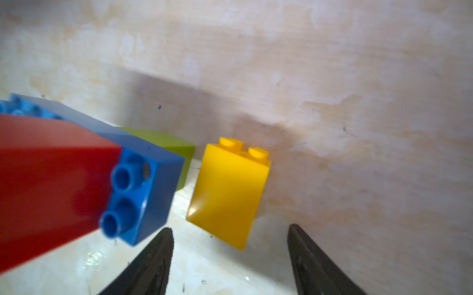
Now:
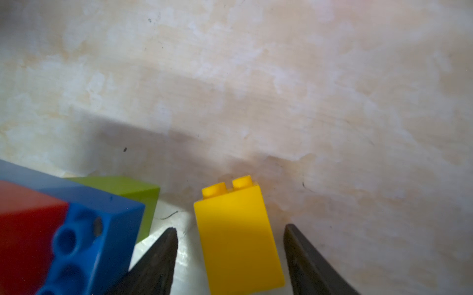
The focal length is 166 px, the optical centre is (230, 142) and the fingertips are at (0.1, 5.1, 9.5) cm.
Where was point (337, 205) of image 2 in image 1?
[385, 149]
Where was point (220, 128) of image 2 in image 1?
[250, 77]
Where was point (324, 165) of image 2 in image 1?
[371, 106]
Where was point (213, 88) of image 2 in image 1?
[241, 34]
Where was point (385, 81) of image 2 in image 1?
out of view
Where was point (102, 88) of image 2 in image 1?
[132, 50]
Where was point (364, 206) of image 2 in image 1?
[421, 148]
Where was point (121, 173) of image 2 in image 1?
[159, 129]
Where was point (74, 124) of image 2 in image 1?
[113, 87]
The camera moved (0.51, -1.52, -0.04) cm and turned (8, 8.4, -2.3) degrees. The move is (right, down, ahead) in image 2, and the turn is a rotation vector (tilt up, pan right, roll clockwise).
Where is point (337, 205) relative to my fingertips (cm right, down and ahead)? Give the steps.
Match in image 1: (385, 149)
Lens distortion: small, but non-square pixels can throw off triangulation
Depth: about 9.8 cm
Right of the camera = (x - centre x) * depth / focal length = (337 - 230) * 9.8 / 166 = 6.3 cm
Down from the camera = (y - centre y) * depth / focal length = (205 - 142) * 9.8 / 166 = 3.7 cm
Offset = (right, down, depth) - fingertips = (6.3, 3.7, 9.8) - (0.1, 5.1, 9.5) = (6.2, -1.4, 0.3) cm
Would the fingertips close on that exact spot? no
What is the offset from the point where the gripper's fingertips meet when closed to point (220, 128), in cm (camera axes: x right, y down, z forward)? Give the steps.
Match in image 1: (250, 77)
Lens distortion: small, but non-square pixels can throw off triangulation
Depth: about 11.5 cm
Right of the camera = (x - centre x) * depth / focal length = (220 - 230) * 11.5 / 166 = -0.7 cm
Down from the camera = (y - centre y) * depth / focal length = (128 - 142) * 11.5 / 166 = -1.0 cm
Offset = (right, down, depth) - fingertips = (-0.7, -1.0, 11.5) - (0.1, 5.1, 9.5) = (-0.8, -6.1, 2.0) cm
Would the fingertips close on that exact spot? no
